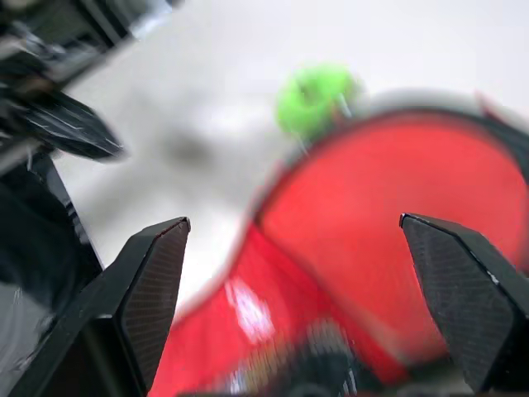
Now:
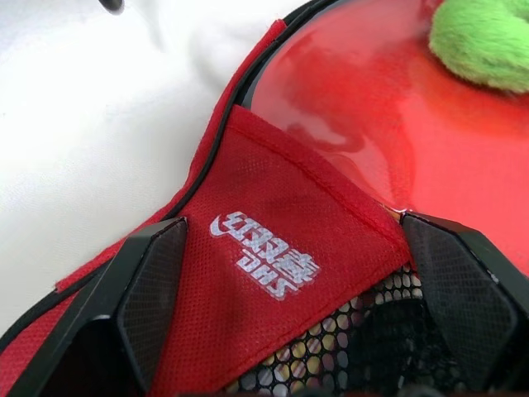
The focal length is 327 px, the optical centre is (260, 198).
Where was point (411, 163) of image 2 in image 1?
[325, 235]
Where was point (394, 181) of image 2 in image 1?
[313, 247]
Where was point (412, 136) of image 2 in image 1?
[329, 219]
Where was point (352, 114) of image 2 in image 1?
[299, 207]
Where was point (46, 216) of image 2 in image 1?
hidden
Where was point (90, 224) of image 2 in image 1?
hidden
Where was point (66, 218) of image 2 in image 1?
hidden
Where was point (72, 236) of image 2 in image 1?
hidden
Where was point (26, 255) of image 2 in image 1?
hidden
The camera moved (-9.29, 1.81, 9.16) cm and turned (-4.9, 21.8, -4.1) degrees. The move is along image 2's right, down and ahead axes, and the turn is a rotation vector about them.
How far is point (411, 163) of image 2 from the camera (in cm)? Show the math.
In image 1: (325, 235)
Lens distortion: small
With the camera's turn undone = (325, 235) rotated by (4.9, -21.8, 4.1) degrees = (197, 207)
Disparity in x = 197 - 411 = -214 px
Pixels from centre = 197 - 260 = -63 px
Depth = (focal length * move right - pixels from centre * move ahead) / disparity = (327 * (-9.29) - (-63) * 9.16) / (-214) = (-3037.83 - (-577.08)) / (-214) = -2460.75 / (-214) = 11.5 cm
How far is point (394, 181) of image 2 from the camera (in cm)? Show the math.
In image 1: (313, 247)
Lens distortion: small
With the camera's turn undone = (313, 247) rotated by (4.9, -21.8, 4.1) degrees = (184, 218)
Disparity in x = 184 - 394 = -210 px
Pixels from centre = 184 - 260 = -76 px
Depth = (focal length * move right - pixels from centre * move ahead) / disparity = (327 * (-9.29) - (-76) * 9.16) / (-210) = (-3037.83 - (-696.16)) / (-210) = -2341.67 / (-210) = 11.2 cm
